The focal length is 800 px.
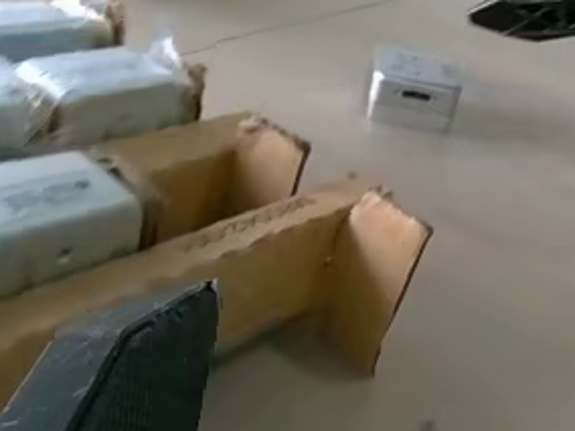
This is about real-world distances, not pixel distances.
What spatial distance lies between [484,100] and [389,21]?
3.72 inches

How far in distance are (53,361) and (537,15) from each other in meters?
0.316

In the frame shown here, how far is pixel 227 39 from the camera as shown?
0.393 metres

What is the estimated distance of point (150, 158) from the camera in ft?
0.728

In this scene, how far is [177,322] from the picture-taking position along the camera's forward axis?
0.296 feet

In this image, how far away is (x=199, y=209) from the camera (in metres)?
0.235

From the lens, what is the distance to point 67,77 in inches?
8.75

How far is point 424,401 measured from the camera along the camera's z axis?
0.210m

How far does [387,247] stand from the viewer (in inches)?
8.14

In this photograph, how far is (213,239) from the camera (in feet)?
0.645

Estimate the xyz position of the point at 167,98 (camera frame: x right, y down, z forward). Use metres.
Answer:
(-0.033, -0.033, 0.236)

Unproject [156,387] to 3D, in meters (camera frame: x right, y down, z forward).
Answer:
(-0.013, 0.018, 0.083)

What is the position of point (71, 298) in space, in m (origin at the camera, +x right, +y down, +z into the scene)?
(-0.043, 0.017, 0.173)

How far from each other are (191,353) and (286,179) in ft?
0.457

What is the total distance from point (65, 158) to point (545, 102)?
0.282 meters

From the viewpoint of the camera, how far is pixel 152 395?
8.2 cm

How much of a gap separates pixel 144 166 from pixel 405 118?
16.7cm

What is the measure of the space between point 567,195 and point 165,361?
0.270 meters
